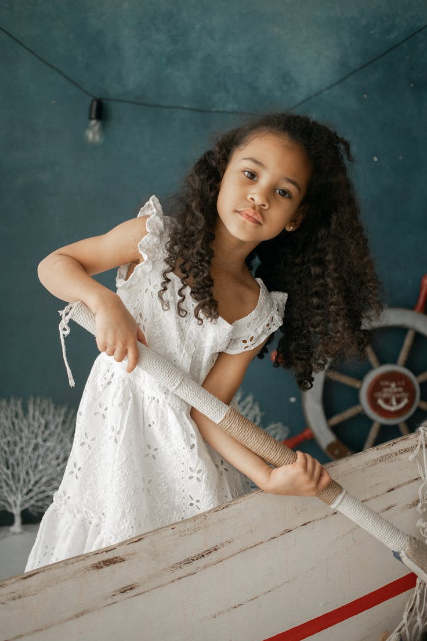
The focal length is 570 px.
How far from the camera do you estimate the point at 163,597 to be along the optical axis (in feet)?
2.87

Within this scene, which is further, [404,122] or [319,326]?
[404,122]

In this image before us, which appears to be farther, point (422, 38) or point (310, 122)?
point (422, 38)

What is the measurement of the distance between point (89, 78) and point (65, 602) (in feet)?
5.16

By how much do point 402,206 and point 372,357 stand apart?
579 mm

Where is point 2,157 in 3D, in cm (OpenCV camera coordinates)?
(-67, -51, 181)

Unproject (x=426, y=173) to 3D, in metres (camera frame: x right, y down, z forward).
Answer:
(0.80, -0.55, 2.15)

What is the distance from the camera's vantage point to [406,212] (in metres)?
2.15

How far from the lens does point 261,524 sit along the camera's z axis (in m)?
0.95

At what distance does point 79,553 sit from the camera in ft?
3.49

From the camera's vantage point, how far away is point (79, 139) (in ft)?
6.10

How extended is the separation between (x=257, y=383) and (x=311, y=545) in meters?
1.14

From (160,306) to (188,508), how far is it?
373 millimetres

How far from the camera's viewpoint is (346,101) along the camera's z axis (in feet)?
6.71

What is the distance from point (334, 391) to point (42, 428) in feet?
3.56

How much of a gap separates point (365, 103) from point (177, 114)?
0.69 meters

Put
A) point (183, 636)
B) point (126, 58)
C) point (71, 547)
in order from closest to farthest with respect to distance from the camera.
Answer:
point (183, 636), point (71, 547), point (126, 58)

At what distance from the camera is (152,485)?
106cm

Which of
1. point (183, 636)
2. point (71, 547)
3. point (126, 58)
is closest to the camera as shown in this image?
point (183, 636)

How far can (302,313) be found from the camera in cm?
122

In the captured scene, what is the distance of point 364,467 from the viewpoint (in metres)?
1.04

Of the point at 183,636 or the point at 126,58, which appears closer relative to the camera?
the point at 183,636

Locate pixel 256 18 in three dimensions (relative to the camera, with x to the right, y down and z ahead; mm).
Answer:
(145, -1012, 1925)
